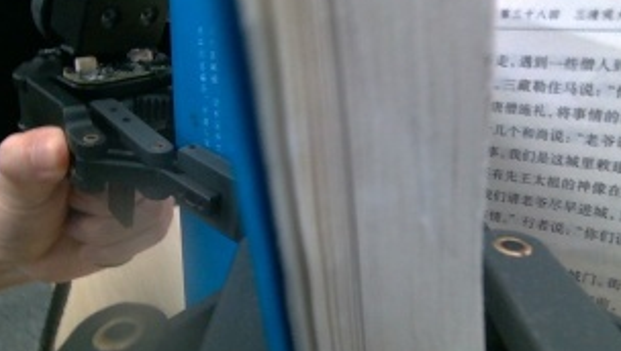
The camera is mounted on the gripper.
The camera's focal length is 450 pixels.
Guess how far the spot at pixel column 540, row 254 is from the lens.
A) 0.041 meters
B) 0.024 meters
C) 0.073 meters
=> C)
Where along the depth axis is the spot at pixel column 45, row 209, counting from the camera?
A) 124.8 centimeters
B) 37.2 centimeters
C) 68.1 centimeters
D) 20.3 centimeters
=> D)
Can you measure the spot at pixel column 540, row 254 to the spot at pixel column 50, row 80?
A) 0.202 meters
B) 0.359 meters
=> A)
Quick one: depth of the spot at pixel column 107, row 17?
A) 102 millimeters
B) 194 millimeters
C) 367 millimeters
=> B)
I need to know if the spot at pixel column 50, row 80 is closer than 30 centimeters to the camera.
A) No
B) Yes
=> B)
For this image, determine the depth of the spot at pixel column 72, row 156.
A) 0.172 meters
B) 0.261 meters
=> A)
